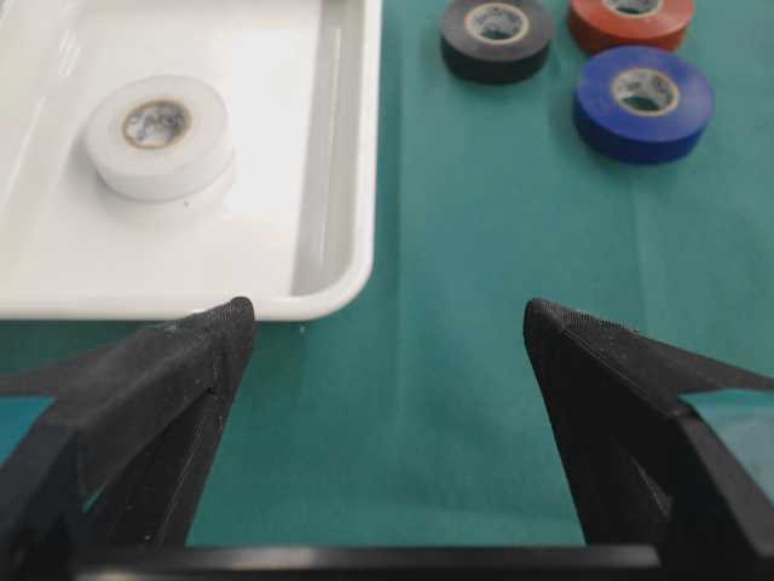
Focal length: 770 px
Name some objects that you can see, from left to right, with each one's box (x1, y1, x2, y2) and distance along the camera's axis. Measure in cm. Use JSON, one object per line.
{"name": "white plastic tray", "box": [0, 0, 381, 321], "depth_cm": 40.1}
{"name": "white tape roll", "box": [86, 76, 233, 202], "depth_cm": 41.6}
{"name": "black tape roll", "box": [441, 0, 554, 84], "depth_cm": 45.4}
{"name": "blue tape roll", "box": [574, 46, 714, 163], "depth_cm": 44.0}

